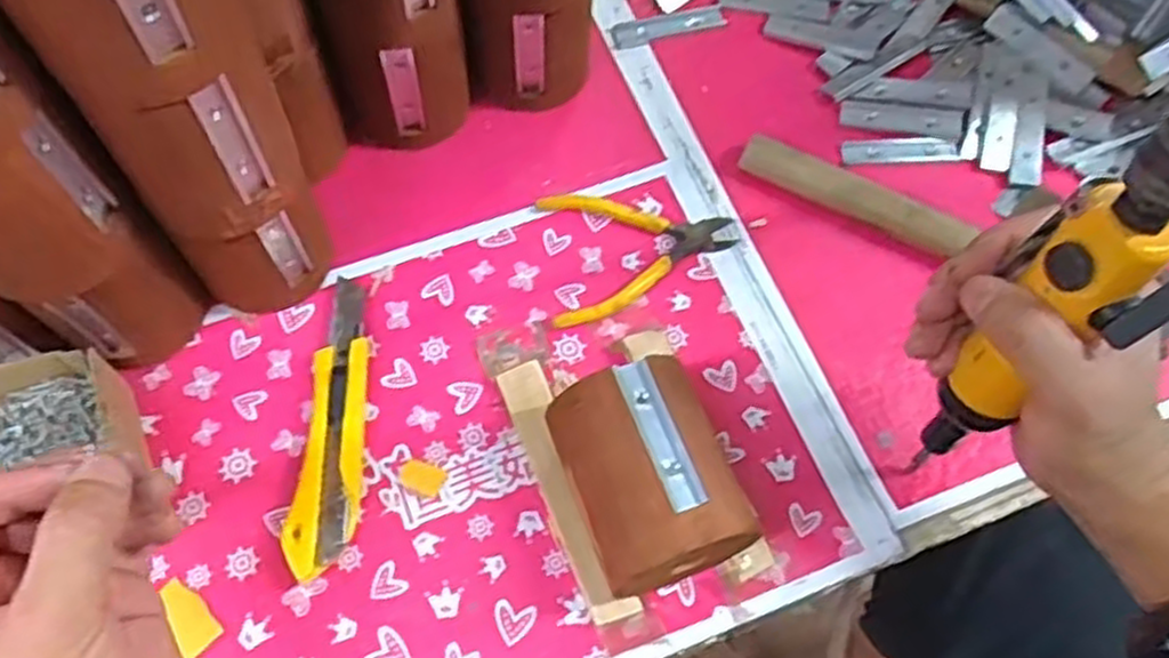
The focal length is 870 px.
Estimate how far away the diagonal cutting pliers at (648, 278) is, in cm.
54.9
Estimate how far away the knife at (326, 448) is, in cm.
49.1
